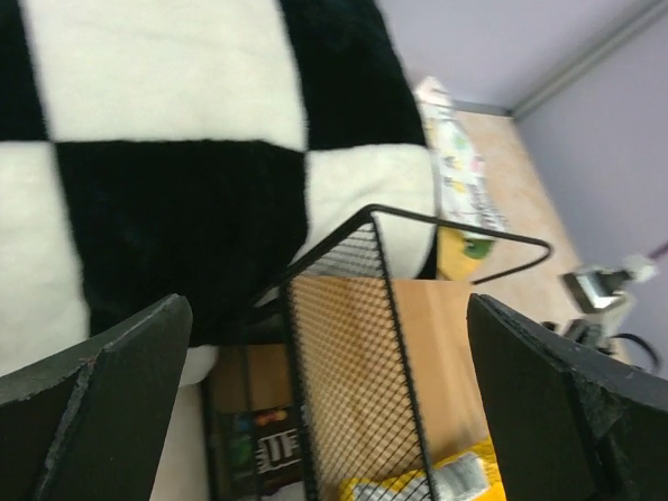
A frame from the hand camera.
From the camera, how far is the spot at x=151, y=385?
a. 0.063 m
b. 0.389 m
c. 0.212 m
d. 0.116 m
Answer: d
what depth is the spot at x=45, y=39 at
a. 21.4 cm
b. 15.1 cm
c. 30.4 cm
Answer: a
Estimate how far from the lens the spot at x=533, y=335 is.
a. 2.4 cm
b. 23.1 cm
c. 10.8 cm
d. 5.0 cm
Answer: c
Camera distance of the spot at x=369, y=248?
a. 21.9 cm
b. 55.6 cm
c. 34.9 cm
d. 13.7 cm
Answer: a
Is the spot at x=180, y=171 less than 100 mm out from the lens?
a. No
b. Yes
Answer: a
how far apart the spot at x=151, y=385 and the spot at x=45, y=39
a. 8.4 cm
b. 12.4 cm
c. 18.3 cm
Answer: c
